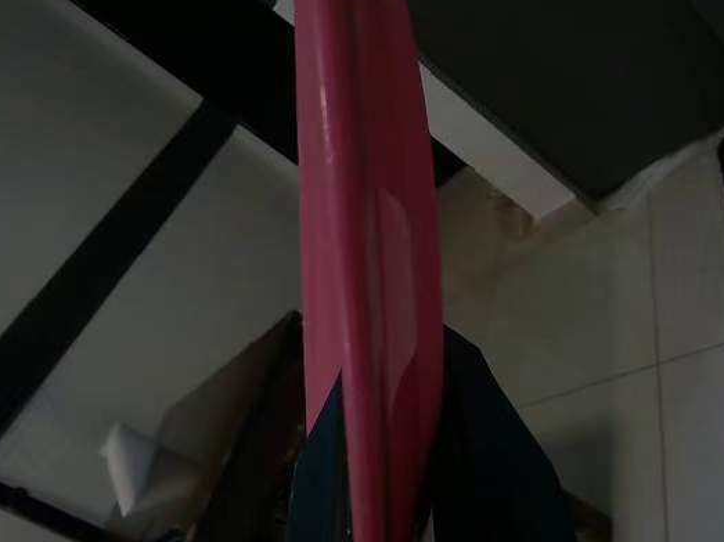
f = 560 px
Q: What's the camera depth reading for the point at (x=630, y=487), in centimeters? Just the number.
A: 95.0
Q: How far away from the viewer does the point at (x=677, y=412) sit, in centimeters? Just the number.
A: 95.3
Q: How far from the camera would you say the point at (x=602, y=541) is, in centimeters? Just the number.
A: 92.3
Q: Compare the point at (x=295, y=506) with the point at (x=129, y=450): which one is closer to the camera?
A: point at (x=295, y=506)
